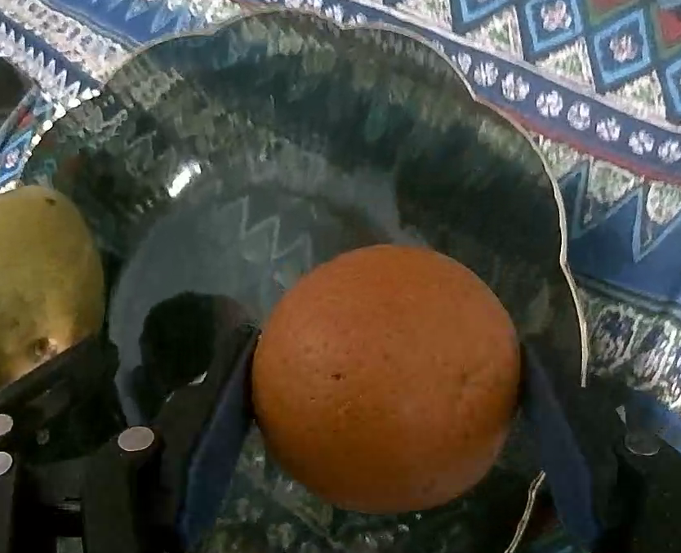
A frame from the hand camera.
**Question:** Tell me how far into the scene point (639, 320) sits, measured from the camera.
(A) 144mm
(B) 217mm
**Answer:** (A) 144mm

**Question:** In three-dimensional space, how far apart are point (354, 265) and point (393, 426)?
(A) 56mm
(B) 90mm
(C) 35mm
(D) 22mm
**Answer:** (C) 35mm

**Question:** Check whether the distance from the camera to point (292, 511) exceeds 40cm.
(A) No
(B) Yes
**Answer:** (A) No

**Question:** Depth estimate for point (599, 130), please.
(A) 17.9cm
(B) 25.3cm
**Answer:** (A) 17.9cm

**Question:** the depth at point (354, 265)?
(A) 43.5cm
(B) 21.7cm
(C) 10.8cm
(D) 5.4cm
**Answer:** (C) 10.8cm

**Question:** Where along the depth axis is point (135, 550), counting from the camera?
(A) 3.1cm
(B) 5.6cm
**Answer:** (B) 5.6cm

